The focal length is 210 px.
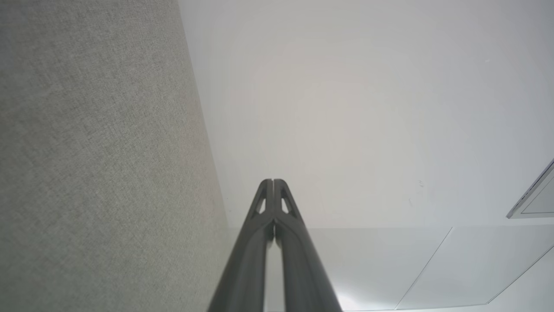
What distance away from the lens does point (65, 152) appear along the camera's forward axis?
126mm

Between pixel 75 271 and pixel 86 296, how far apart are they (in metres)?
0.021

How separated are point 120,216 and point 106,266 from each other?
38 mm

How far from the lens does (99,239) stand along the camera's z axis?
0.488 feet

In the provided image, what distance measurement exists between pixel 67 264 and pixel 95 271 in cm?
2.4

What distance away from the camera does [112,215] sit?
0.525ft

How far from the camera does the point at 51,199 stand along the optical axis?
0.385 ft

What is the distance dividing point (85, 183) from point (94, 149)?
1.01 inches

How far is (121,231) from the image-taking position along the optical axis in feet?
0.555

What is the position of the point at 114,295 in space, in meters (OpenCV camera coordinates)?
(-0.128, 0.103, 0.161)

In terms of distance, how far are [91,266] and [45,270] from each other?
0.032 meters

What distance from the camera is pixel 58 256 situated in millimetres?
120

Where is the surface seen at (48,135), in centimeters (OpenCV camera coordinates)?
(-13.2, -1.8, 11.6)

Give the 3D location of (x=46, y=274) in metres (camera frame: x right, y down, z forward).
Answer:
(-0.132, 0.062, 0.112)

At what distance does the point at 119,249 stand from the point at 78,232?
41 millimetres

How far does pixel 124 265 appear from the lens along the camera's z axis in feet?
0.561

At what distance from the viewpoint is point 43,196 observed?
11.2 cm

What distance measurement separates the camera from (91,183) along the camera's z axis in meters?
0.144
